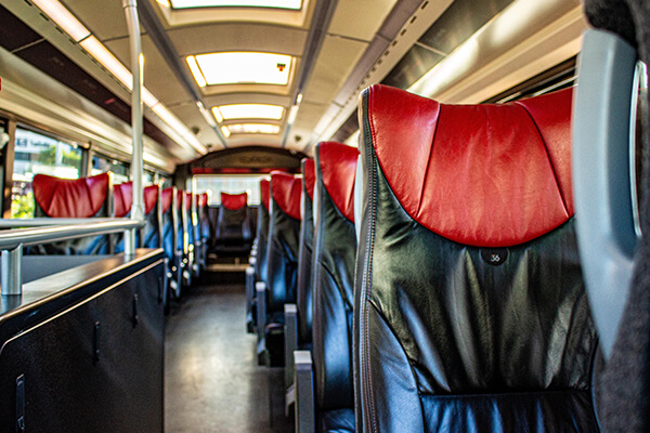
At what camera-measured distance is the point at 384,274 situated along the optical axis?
92 cm

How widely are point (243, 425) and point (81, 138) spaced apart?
422 centimetres

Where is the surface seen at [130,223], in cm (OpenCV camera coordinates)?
(-78, 3, 160)

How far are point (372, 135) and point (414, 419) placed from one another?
630mm

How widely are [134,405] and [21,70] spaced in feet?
10.8

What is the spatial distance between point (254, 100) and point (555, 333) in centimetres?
597

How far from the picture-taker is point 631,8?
0.93 ft

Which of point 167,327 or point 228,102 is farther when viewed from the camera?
point 228,102

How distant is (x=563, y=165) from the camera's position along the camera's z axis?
931mm

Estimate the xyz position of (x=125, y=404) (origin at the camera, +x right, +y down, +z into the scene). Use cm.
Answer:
(-67, 63, 133)

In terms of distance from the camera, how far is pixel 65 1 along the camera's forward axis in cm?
277

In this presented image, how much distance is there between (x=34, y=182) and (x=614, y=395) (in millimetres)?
3377

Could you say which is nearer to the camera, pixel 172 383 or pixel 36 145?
pixel 172 383

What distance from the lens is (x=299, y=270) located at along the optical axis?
2.34 metres

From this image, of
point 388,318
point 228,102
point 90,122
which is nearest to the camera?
point 388,318

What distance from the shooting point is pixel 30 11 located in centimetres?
271

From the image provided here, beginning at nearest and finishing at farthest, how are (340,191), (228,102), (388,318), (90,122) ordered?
1. (388,318)
2. (340,191)
3. (90,122)
4. (228,102)

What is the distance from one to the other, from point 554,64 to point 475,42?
2.07ft

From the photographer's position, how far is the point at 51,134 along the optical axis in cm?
429

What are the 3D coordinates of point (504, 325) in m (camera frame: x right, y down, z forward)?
(0.42, 0.25, 0.94)

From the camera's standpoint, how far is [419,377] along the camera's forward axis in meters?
0.90

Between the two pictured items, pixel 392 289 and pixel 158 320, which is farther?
pixel 158 320

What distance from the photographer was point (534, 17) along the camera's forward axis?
2615 mm
